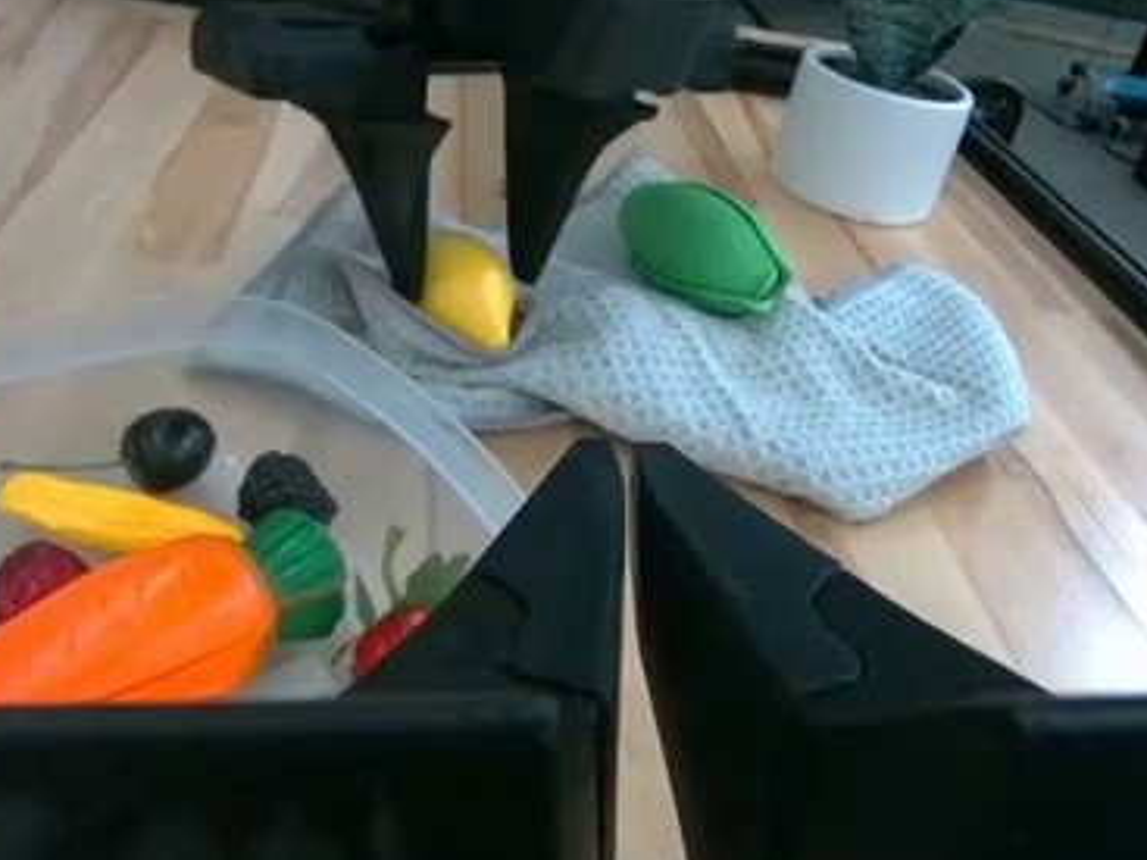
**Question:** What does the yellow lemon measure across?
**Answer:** About 3.5 cm.

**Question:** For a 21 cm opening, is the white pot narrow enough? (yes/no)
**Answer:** Yes.

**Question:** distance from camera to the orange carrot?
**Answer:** About 19.6 cm.

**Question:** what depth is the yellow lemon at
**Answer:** About 37.1 cm.

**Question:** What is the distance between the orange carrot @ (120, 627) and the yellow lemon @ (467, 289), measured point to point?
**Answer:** About 19.5 cm.

